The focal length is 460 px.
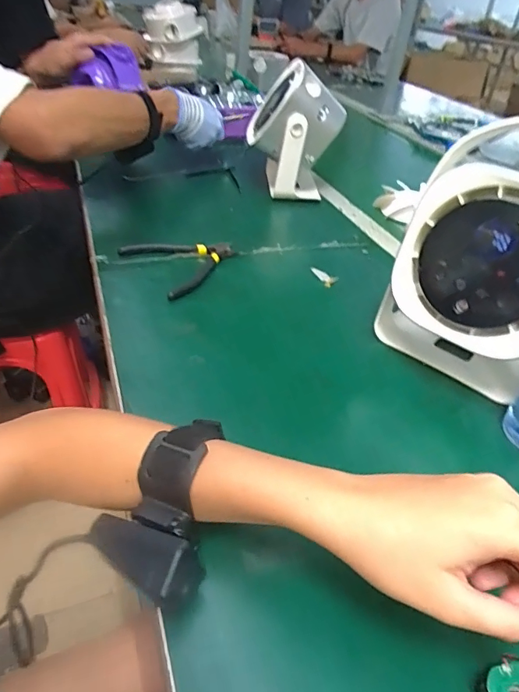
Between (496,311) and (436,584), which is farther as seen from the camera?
(496,311)

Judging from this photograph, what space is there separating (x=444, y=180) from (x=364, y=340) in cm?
18.3

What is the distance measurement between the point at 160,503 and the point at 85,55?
831mm

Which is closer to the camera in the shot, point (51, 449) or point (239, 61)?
point (51, 449)

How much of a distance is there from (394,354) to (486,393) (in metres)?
0.094

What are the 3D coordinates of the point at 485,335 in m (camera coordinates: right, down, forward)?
(0.193, -0.009, 0.389)

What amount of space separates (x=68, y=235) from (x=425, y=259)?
0.543m

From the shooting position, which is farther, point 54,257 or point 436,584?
point 54,257

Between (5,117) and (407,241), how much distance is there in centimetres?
49.7

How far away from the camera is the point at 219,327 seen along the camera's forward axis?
0.491m

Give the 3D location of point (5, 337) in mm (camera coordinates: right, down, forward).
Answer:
(-497, -17, 890)

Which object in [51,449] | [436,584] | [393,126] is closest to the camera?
[436,584]

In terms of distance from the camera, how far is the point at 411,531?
8.30 inches

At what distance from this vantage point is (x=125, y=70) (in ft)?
2.634

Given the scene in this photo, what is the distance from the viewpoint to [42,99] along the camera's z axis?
1.909 feet

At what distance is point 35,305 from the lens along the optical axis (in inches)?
32.70

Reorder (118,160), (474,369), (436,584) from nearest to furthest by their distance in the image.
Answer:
(436,584), (474,369), (118,160)

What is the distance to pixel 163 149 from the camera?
3.262 feet

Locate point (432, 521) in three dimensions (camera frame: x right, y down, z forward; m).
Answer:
(0.079, 0.081, 0.210)

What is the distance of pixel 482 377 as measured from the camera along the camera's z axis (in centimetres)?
44.8

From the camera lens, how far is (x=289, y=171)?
0.744 meters

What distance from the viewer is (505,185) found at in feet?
1.178

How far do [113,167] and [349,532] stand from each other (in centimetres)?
71.6
